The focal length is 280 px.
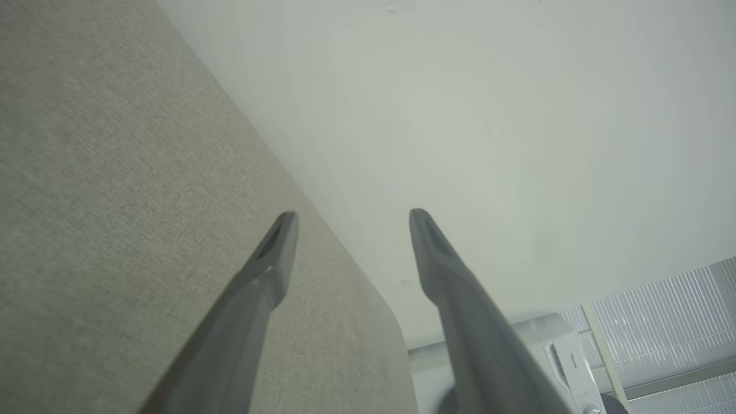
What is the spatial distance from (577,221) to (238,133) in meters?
0.945

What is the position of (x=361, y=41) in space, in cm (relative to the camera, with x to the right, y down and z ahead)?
(-0.7, -27.8, 49.1)

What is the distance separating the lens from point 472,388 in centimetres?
5.7

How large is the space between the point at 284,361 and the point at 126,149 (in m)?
0.214

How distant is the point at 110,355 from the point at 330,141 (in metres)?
0.510

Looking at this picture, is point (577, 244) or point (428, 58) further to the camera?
point (577, 244)

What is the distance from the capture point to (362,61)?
1.677 feet

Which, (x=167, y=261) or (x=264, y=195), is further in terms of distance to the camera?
(x=264, y=195)

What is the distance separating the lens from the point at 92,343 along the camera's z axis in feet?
0.434

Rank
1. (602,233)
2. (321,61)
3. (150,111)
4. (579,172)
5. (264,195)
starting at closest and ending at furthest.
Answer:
(150,111) → (264,195) → (321,61) → (579,172) → (602,233)

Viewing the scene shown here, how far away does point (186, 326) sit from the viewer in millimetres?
181

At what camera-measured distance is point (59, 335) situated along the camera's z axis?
122mm

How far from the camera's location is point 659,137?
2.144 feet

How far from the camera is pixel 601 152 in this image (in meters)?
0.676

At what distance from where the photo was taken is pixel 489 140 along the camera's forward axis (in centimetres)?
63.4

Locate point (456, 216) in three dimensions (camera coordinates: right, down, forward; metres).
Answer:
(0.252, 0.051, 0.776)

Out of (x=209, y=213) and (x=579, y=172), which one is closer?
(x=209, y=213)

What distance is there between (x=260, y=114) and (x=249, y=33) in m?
0.142

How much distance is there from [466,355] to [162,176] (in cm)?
23.4

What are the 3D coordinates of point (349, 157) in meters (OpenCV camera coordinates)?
(-0.036, -0.092, 0.630)

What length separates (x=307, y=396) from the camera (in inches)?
10.32

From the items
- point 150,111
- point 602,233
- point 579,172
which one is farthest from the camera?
point 602,233

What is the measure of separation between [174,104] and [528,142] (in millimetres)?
681
